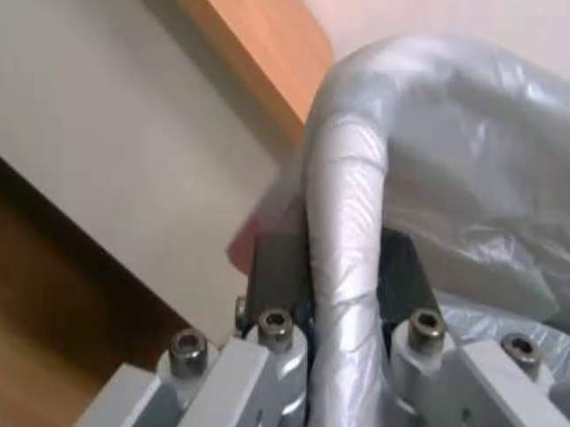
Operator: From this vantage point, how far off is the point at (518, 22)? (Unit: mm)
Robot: 566 mm
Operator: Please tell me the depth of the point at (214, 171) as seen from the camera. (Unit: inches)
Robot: 11.1 in
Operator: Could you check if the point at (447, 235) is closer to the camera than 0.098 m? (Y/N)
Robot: N
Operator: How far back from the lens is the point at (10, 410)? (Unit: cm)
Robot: 41.7 cm
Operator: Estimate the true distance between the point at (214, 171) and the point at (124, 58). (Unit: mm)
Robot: 74 mm
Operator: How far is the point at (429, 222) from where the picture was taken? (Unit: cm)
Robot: 16.0 cm
